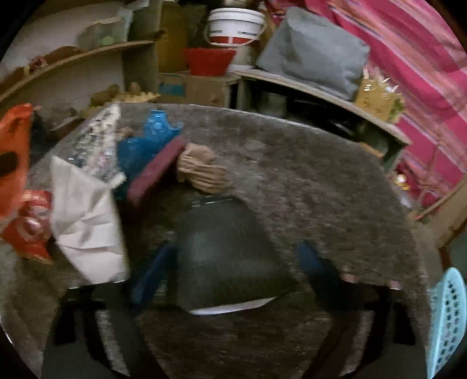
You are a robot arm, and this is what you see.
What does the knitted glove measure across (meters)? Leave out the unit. 0.051
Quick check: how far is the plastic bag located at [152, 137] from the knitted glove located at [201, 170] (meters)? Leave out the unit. 0.065
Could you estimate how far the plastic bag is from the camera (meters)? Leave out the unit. 0.166
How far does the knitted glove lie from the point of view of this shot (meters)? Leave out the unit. 0.166
